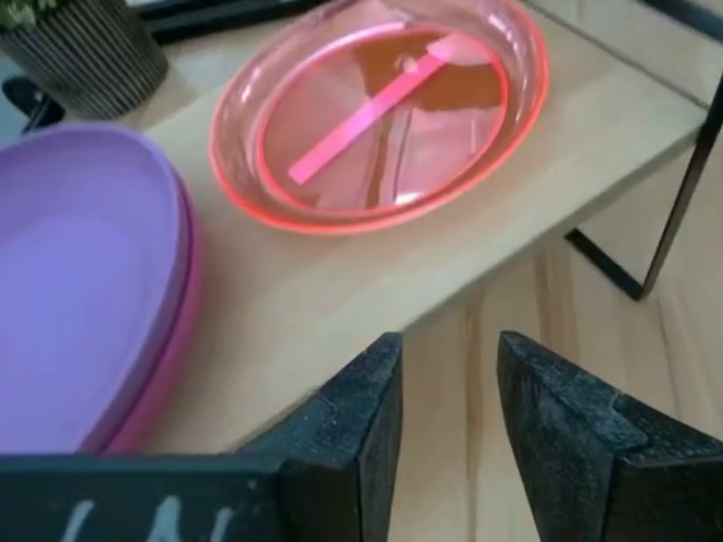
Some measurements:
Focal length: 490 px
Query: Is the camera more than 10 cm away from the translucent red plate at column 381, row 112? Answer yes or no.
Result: yes
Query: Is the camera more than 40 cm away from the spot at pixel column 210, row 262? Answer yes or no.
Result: no
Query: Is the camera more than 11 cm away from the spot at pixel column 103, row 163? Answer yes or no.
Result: yes
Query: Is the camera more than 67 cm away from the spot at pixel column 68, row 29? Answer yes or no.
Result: no
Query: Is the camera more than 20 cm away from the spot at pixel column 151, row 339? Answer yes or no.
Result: no
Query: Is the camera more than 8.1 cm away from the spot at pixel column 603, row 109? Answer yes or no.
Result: yes
